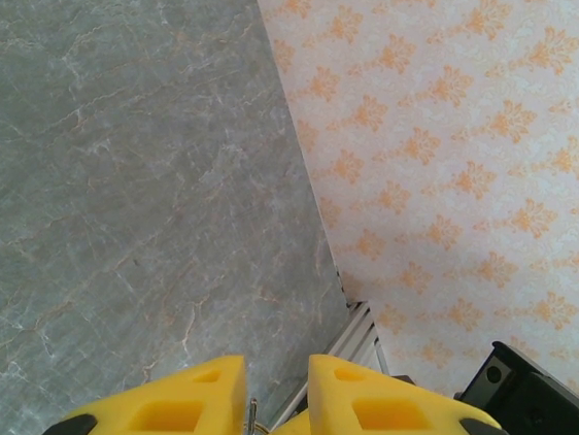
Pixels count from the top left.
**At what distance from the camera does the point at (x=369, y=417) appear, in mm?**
Roughly 72 mm from the viewpoint.

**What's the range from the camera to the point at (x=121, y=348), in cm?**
Maybe 31.6 cm.

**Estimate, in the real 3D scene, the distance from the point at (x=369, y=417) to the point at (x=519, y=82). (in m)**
They're about 0.606 m apart.

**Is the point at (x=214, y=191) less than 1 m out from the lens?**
yes

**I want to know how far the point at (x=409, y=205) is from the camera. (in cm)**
Close to 66.6 cm.

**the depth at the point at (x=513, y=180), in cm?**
I'd estimate 59.0 cm.

